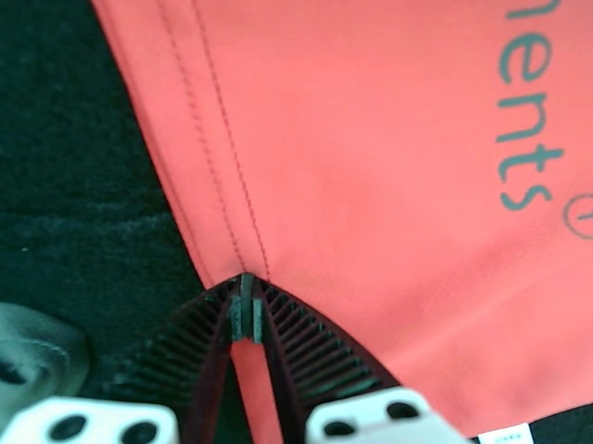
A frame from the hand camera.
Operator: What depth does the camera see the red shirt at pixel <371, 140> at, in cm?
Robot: 11.5
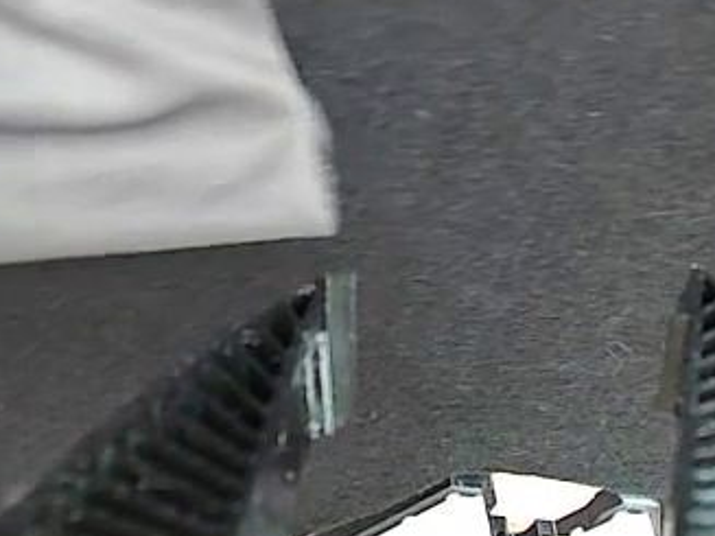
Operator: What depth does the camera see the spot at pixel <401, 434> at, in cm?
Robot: 28.1
